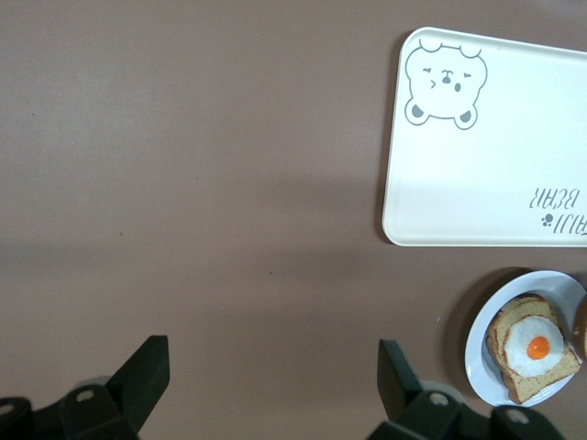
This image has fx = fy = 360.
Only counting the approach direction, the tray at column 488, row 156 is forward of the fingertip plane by 12.8 in.
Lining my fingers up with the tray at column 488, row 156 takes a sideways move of 10.6 in to the right.
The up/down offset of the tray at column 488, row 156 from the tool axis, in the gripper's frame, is 4.9 in up.
